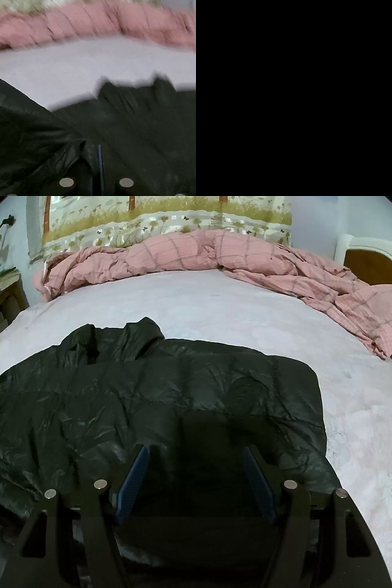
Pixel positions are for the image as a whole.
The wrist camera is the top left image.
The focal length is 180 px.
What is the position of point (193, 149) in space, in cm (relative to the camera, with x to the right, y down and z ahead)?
(13.7, 7.3, 22.1)

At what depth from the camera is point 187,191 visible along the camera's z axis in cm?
16.2

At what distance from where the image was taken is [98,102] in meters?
0.31

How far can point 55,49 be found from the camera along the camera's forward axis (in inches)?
28.82

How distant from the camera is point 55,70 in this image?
529mm

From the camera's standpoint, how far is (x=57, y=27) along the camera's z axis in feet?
2.66

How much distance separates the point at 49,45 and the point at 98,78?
442 millimetres

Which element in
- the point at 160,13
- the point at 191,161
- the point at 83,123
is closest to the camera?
the point at 191,161

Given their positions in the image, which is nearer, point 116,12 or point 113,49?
point 113,49

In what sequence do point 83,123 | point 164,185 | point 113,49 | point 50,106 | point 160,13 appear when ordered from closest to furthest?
point 164,185 → point 83,123 → point 50,106 → point 113,49 → point 160,13

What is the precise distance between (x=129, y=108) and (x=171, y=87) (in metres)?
0.12

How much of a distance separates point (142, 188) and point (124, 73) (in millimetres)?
445

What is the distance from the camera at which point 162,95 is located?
1.103ft

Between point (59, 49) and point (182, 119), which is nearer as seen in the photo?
point (182, 119)

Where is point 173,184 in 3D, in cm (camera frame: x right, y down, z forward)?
(8.9, 9.9, 17.4)

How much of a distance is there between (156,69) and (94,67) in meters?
0.20

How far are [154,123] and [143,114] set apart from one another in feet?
0.09

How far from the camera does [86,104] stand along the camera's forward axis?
307 millimetres

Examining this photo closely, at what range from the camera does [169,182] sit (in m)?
0.18

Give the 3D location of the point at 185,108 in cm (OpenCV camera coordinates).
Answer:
(16.9, 2.0, 31.5)

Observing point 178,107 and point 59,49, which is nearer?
point 178,107

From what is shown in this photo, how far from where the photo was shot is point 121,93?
32.2 centimetres

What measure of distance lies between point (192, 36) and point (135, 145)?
0.75 m
